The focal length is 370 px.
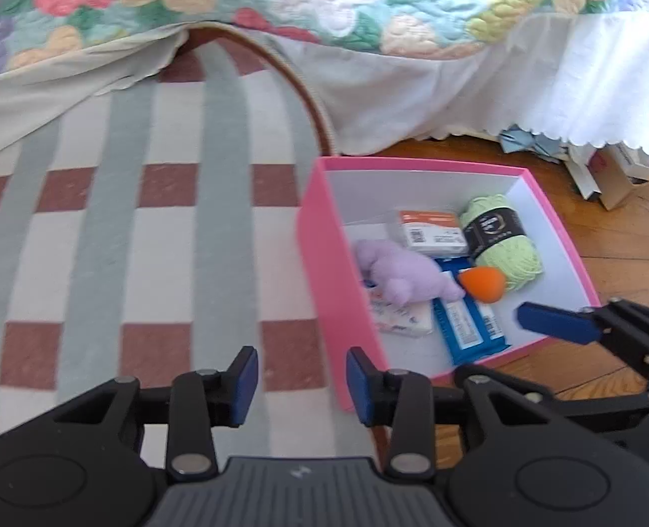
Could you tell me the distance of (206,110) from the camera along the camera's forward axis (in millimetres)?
451

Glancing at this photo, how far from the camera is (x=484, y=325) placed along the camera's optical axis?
1.233ft

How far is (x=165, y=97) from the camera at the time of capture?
1.430 feet

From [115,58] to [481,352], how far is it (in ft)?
1.867

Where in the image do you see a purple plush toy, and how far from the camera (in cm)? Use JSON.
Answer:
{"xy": [404, 275], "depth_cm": 32.1}

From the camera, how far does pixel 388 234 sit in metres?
0.431

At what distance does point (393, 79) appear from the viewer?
40.7 cm

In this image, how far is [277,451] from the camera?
28.8cm

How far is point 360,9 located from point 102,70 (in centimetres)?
34.3

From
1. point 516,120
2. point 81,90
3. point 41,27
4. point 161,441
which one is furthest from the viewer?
point 516,120

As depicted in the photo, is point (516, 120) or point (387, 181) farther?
point (516, 120)

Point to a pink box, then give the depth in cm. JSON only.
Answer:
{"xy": [325, 259], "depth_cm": 31.9}

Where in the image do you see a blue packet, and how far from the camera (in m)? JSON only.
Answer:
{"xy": [469, 322], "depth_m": 0.373}

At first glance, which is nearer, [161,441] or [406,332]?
[161,441]

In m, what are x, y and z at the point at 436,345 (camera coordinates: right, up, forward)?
(0.118, -0.085, 0.375)

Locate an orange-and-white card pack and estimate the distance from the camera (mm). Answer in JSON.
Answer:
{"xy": [432, 227], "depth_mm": 414}

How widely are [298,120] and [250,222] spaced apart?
0.497 ft

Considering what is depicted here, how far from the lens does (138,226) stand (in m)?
0.364

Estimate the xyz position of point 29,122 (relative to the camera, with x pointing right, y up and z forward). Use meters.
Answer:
(-0.393, 0.194, 0.360)

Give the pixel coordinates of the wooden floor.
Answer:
(635,239)

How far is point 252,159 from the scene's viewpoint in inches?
17.58

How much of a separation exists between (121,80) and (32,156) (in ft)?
0.531

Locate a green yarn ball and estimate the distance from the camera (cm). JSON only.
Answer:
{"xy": [504, 246], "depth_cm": 38.9}
